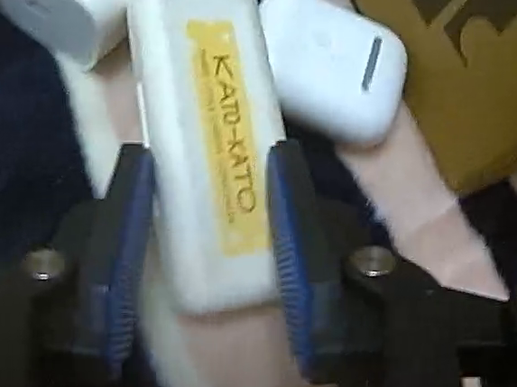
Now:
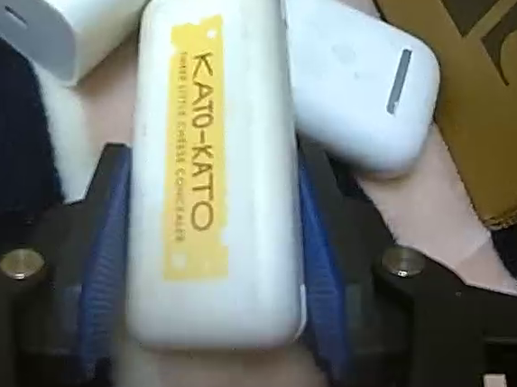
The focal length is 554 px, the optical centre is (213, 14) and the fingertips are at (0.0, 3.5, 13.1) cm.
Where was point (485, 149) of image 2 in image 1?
[450, 122]
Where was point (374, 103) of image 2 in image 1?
[349, 83]
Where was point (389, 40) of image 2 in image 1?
[362, 29]
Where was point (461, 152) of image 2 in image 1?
[428, 126]
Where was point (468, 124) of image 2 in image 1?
[434, 101]
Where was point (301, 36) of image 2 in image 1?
[284, 25]
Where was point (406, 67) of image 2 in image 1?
[377, 52]
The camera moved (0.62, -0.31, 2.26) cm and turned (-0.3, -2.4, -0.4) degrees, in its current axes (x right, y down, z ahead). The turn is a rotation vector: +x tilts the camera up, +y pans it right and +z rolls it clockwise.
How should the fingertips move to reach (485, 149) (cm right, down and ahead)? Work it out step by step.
In image 1: (450, 122)
Lens distortion: too large to triangulate
Depth ≈ 13.6 cm
Right of the camera ≈ 7.5 cm
Down from the camera ≈ 3.7 cm
Offset = (right, down, depth) − fingertips = (7.5, 3.7, 13.6) − (0.0, 3.5, 13.1) = (7.5, 0.2, 0.5) cm
Between the fingers? no
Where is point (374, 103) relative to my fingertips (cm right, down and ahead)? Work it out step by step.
In image 1: (349, 83)
Lens distortion: too large to triangulate
Depth ≈ 13.2 cm
Right of the camera ≈ 4.0 cm
Down from the camera ≈ 2.2 cm
Offset = (right, down, depth) − fingertips = (4.0, 2.2, 13.2) − (0.0, 3.5, 13.1) = (4.0, -1.3, 0.1) cm
Between the fingers? maybe
